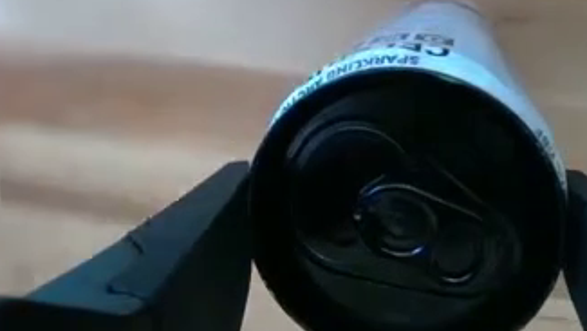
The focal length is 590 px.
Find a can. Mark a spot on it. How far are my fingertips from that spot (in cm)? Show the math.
Where the fingertips would meet: at (420, 192), depth ≈ 10.9 cm
Can: at (407, 183), depth ≈ 9.5 cm
Ahead = object depth - fingertip depth = 9.5 - 10.9 = -1.4 cm
Right of the fingertips ≈ -0.3 cm
Down from the fingertips ≈ -0.4 cm
Distance = sqrt(ahead^2 + right^2 + down^2) = sqrt((-1.4)^2 + (-0.3)^2 + (-0.4)^2) = 1.5 cm
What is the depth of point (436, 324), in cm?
9.9
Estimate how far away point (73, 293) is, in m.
0.061
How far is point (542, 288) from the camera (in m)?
0.095
